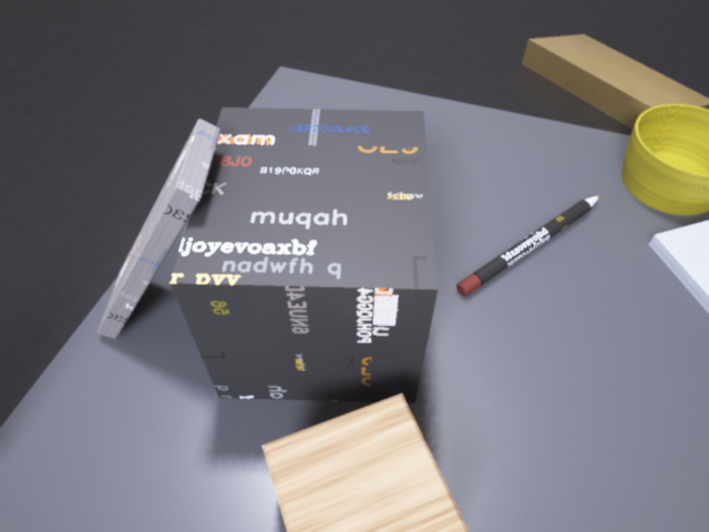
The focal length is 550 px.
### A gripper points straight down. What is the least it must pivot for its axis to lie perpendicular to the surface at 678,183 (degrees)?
Approximately 85 deg.

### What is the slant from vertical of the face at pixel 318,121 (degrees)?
Approximately 90 deg.

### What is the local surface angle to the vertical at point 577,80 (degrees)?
Approximately 0 deg.

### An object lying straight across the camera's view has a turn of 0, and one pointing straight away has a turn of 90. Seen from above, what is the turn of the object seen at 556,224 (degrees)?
Approximately 37 deg.

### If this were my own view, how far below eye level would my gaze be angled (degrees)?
Approximately 51 deg.

